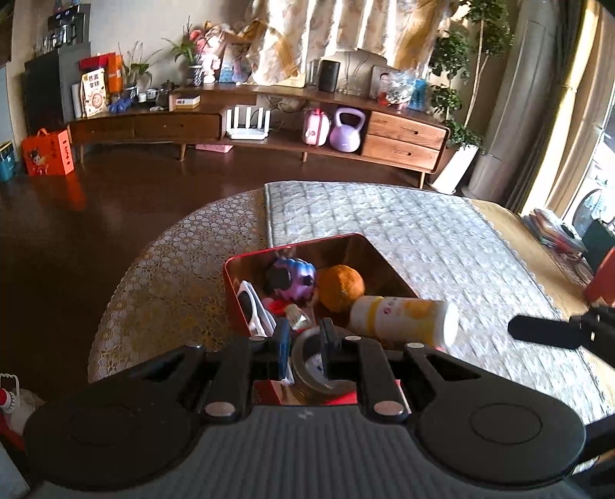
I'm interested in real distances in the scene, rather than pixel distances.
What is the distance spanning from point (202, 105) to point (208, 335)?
1.625 m

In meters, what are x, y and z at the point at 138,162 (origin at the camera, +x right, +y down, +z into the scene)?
(-1.084, -0.608, 1.588)

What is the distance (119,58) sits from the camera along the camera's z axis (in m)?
1.313

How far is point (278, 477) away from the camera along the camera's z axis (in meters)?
0.042

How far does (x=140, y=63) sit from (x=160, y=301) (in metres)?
2.006

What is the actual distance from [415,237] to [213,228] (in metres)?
0.348

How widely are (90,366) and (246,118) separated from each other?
5.597 feet

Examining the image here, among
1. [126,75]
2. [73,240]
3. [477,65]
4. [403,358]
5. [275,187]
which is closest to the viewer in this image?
[403,358]

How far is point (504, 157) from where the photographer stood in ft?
4.958

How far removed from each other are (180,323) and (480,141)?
80.82 inches

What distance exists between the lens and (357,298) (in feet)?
1.002

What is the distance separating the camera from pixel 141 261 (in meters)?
0.362

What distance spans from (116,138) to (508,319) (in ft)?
6.763

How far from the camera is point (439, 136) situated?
4.997 feet

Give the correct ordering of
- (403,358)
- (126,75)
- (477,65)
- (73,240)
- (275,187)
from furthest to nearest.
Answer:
(126,75)
(477,65)
(73,240)
(275,187)
(403,358)

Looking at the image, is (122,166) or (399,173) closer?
(122,166)

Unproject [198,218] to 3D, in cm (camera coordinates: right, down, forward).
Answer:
(-17.6, -6.3, 45.3)

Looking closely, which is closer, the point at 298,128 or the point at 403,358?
the point at 403,358

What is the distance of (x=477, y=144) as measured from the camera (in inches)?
60.96

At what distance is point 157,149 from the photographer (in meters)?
1.755

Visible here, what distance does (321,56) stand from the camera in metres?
1.380

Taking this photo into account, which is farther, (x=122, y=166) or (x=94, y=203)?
(x=122, y=166)

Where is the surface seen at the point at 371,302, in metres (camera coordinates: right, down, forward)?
(0.069, 0.048, 0.288)
